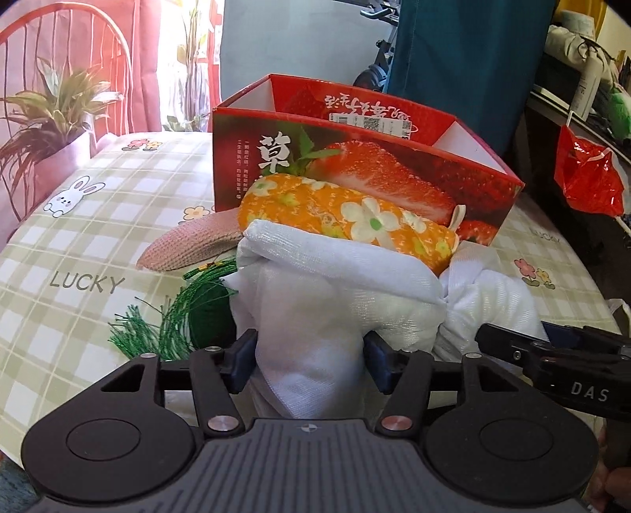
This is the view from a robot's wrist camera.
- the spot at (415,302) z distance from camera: 138 millimetres
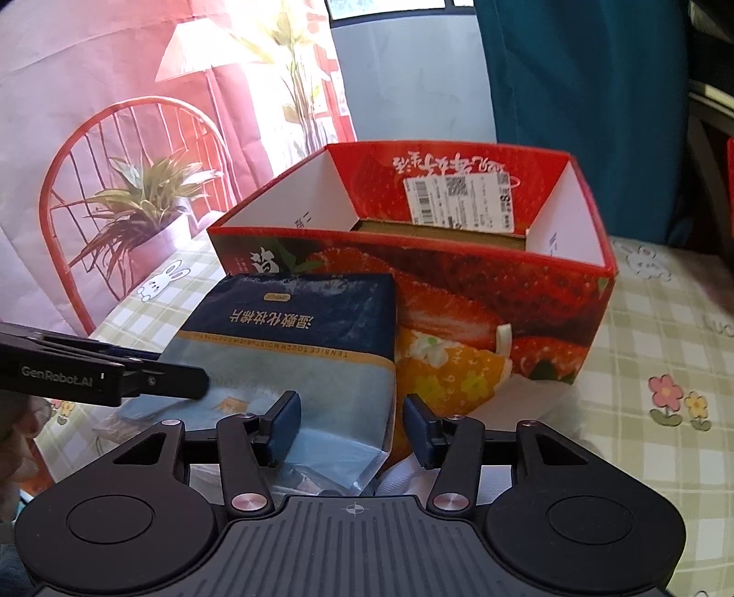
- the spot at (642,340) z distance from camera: 245 millimetres
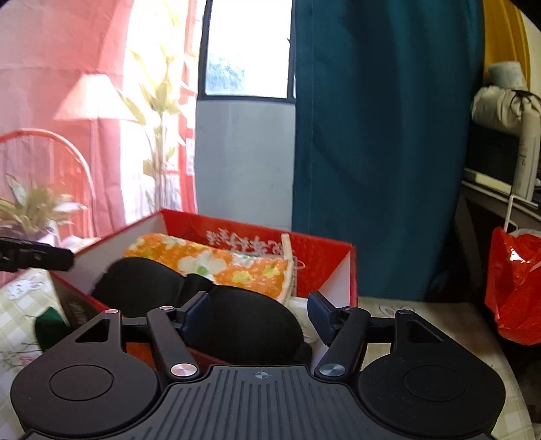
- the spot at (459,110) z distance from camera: 243 millimetres
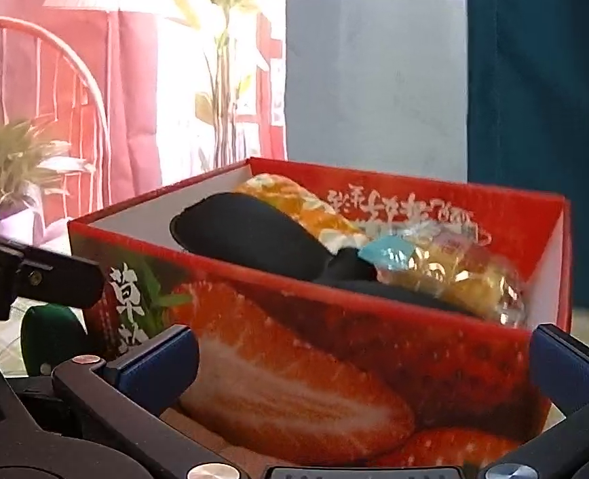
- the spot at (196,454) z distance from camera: 66 millimetres
